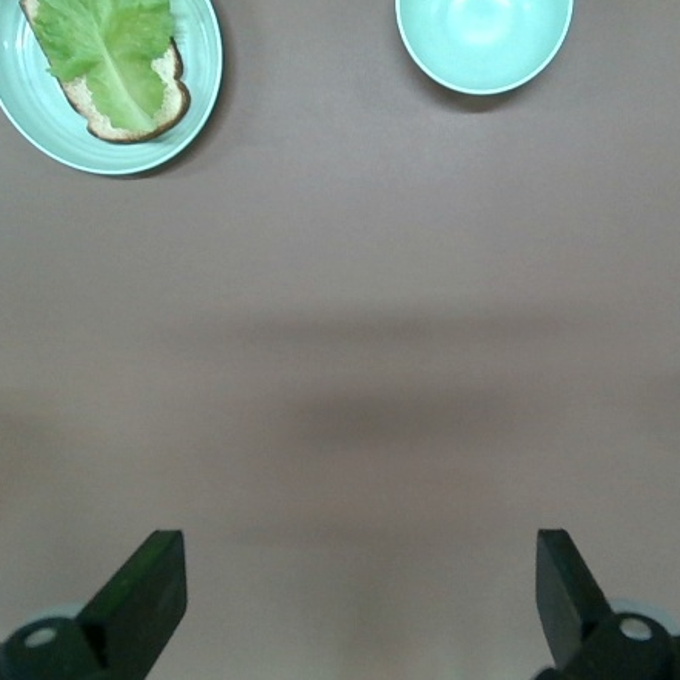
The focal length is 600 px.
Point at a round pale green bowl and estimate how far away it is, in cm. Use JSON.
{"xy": [482, 6], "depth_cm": 49.0}
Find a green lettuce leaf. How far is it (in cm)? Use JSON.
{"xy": [103, 25], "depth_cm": 47.0}
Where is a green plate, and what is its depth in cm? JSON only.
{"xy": [28, 91], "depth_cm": 50.4}
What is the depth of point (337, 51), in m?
0.506
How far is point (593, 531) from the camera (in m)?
0.598
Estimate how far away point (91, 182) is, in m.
0.531
